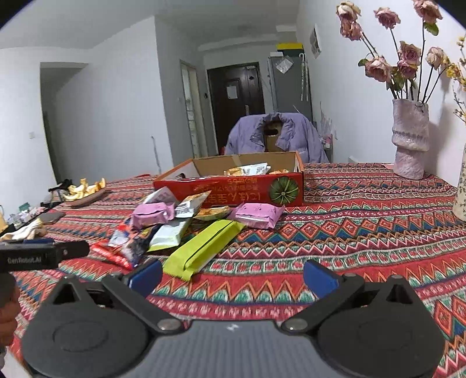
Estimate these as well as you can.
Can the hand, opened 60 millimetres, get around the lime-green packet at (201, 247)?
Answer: Yep.
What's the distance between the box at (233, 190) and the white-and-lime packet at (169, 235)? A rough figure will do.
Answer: 161 millimetres.
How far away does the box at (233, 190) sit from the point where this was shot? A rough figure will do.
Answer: 432 millimetres.
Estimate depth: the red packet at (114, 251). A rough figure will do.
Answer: 297 millimetres.
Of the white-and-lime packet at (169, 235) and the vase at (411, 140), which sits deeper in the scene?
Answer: The vase.
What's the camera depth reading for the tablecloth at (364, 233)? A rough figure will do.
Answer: 298 millimetres.
